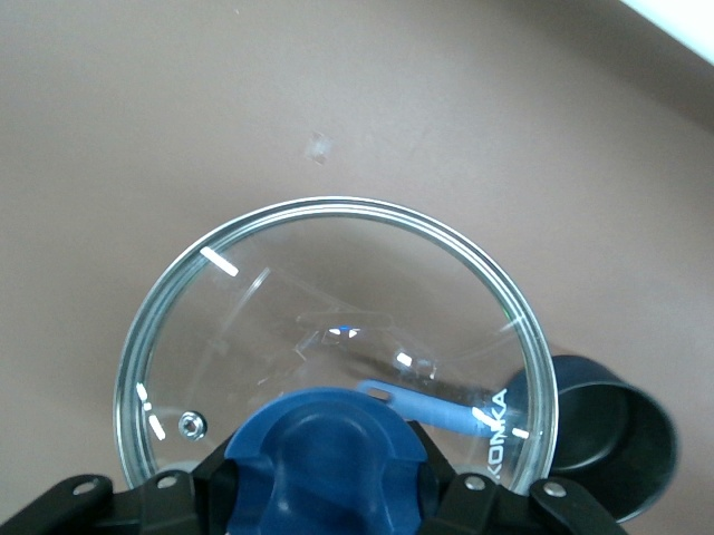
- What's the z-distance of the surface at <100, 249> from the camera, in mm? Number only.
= 496
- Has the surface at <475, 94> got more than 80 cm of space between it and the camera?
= no
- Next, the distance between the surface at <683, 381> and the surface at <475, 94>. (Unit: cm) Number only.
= 41.3
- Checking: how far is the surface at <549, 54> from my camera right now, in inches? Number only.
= 17.3
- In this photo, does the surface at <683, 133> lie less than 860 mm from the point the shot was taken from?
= yes
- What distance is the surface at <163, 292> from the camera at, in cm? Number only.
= 16.4
